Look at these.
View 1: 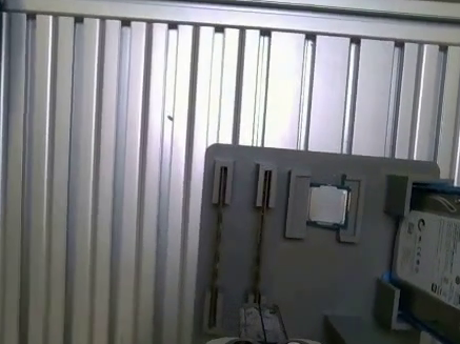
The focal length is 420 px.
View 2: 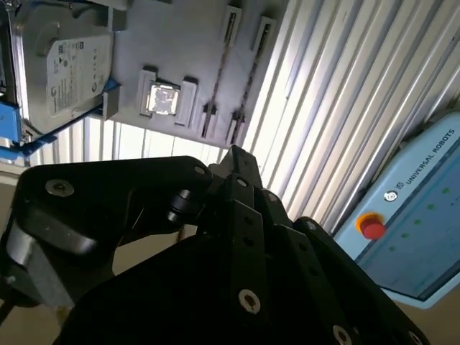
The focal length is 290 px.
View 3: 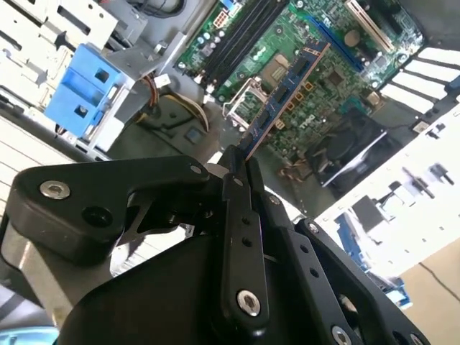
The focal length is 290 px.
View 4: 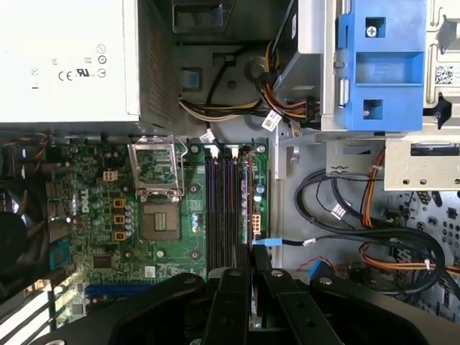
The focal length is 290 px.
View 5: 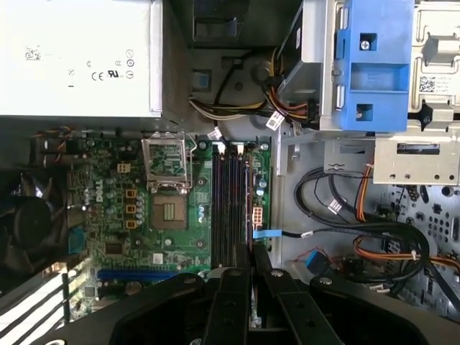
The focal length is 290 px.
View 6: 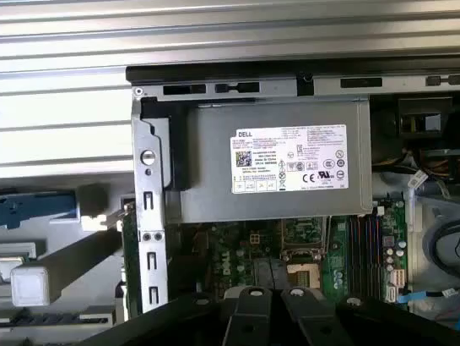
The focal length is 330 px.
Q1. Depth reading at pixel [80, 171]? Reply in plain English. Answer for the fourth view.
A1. The camera is 31.0 centimeters from pixel [80, 171].

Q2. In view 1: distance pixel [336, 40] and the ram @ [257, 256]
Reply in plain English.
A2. Straight line: 20.0 centimeters.

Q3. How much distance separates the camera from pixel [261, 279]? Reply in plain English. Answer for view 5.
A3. It's 12.1 centimeters away.

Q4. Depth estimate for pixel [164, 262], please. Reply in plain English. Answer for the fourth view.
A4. It's roughly 32.0 centimeters from the lens.

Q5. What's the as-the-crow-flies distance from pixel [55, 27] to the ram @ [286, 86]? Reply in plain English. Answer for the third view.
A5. Estimated: 22.0 centimeters.

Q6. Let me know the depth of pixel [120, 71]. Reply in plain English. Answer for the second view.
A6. Estimated at 32.4 centimeters.

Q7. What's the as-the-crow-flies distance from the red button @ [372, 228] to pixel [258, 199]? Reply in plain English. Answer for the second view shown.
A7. I get 32.3 centimeters.

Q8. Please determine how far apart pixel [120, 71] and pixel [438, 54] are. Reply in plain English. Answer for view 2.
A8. 36.3 centimeters or so.

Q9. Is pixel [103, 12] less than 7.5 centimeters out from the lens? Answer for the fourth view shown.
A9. No

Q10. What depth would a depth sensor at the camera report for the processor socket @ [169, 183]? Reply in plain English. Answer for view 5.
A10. I'd estimate 32.9 centimeters.

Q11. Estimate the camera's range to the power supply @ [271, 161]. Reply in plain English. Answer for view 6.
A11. 22.2 centimeters, roughly.

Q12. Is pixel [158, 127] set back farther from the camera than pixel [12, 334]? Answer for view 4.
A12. No

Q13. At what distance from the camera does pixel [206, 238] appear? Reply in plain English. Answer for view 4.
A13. 31.1 centimeters or so.

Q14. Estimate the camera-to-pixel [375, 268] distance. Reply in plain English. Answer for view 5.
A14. Approximately 33.8 centimeters.

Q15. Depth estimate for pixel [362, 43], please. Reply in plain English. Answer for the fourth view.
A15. About 15.0 centimeters.

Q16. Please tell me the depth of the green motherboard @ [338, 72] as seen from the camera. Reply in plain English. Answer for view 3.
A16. Close to 40.0 centimeters.

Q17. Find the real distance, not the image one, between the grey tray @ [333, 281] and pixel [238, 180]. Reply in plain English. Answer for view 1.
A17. The distance is about 12.3 centimeters.

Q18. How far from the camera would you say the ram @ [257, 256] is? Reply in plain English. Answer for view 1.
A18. Roughly 36.0 centimeters from the viewpoint.

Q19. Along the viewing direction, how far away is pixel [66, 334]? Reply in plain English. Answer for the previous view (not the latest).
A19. About 7.7 centimeters from the camera.

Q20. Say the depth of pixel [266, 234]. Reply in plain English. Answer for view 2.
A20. 10.4 centimeters from the camera.

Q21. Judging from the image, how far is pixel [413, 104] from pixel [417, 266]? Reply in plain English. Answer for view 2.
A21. approx 26.2 centimeters

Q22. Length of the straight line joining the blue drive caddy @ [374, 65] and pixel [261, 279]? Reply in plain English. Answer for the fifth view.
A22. Around 14.9 centimeters.

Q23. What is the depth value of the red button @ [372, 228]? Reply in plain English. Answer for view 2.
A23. Approximately 37.9 centimeters.

